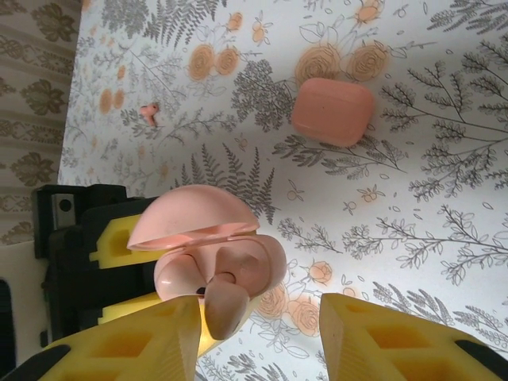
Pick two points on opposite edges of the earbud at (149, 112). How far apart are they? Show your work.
Actual size ~ 2.5 cm
Opposite edges: (149, 104), (149, 125)
Size in pixels = 125 - 104 = 21 px
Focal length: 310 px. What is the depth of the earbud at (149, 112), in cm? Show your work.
Depth = focal length * actual size / size in pixels = 310 * 2.5 / 21 = 36.9 cm
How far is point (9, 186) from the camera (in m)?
0.584
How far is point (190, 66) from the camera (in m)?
0.352
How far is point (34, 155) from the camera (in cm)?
60.5
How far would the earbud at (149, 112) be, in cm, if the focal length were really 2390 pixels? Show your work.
Depth = focal length * actual size / size in pixels = 2390 * 2.5 / 21 = 284.5 cm
